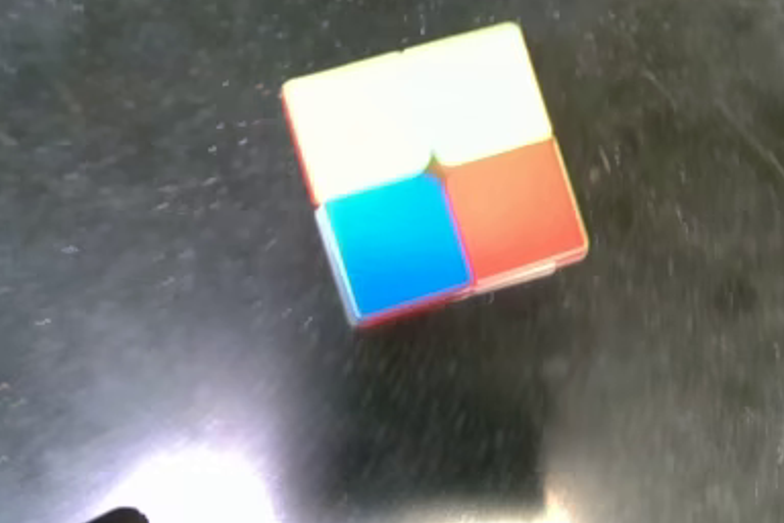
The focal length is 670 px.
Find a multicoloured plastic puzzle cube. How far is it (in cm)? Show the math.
Pixel: (448, 217)
Edges: (401, 51), (469, 293)
Size in the image = √((469 − 401)² + (293 − 51)²) = 251 px
Real size ≈ 5.0 cm
Depth = focal length × real size ÷ size in the image = 670 × 5.0 ÷ 251 = 13.3 cm
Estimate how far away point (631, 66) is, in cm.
19.1
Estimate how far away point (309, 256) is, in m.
0.179
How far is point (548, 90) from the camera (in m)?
0.188
